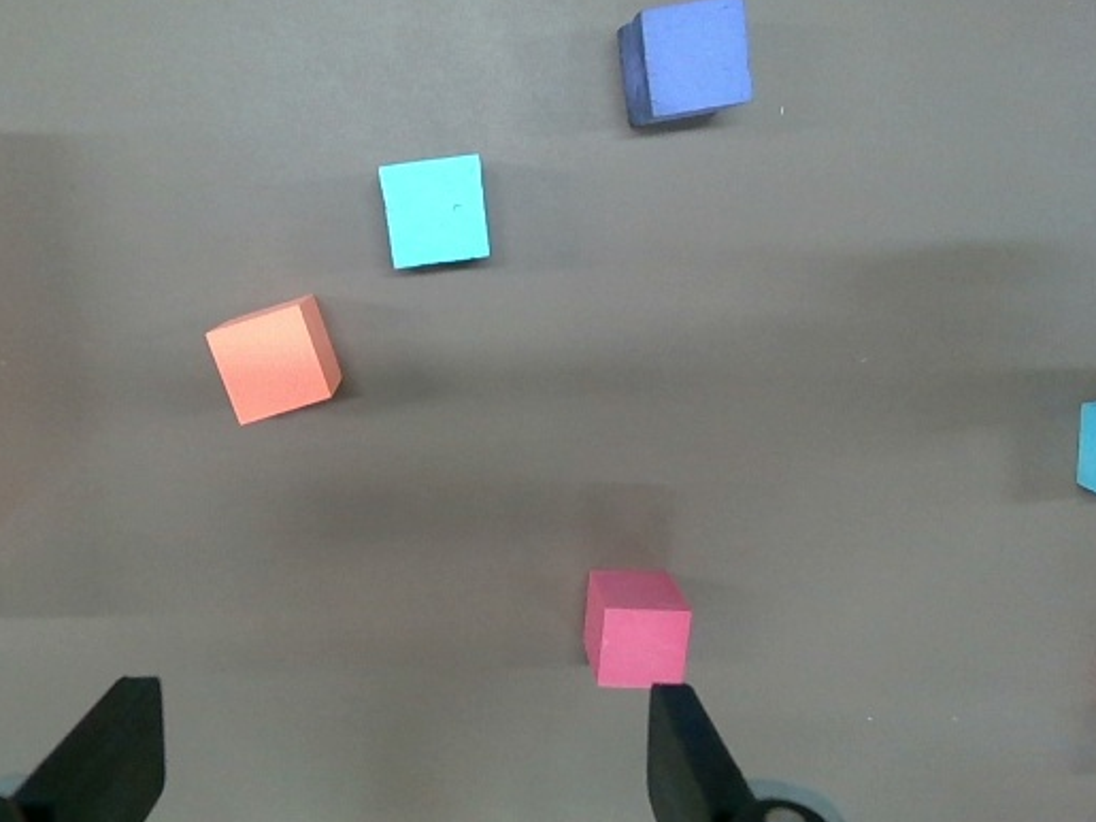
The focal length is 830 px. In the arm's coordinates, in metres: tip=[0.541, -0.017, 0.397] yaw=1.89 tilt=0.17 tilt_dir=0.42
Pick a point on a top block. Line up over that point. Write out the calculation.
Top block: at (684, 50)
Where the gripper would land: (435, 329)
Offset right in the picture ≈ 0.144 m
Offset up in the picture ≈ 0.167 m
Picture right, in the arm's axes = (cos(yaw), sin(yaw)) = (cos(1.89), sin(1.89)) = (-0.314, 0.949)
Picture up, in the arm's axes = (-sin(yaw), cos(yaw)) = (-0.949, -0.314)
Move = offset right * picture right + offset up * picture up = 0.144 * (-0.314, 0.949) + 0.167 * (-0.949, -0.314) = (-0.204, 0.084) m
Target = tip + move = (0.541, -0.017) + (-0.204, 0.084) = (0.337, 0.067) m
Length of the move = sqrt((-0.204)^2 + 0.084^2) = 0.221 m
Lined up to begin with (within 0.02 m)? 0.221 >= 0.02, so no
